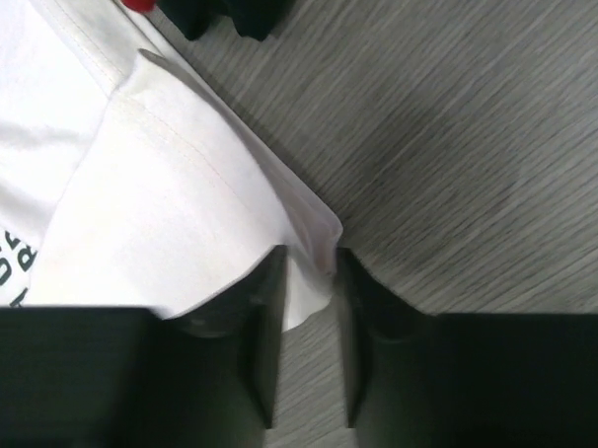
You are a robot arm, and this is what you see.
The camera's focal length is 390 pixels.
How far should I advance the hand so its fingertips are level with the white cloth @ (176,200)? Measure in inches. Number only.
1.5

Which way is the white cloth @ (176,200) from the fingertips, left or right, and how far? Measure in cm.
left 6.3

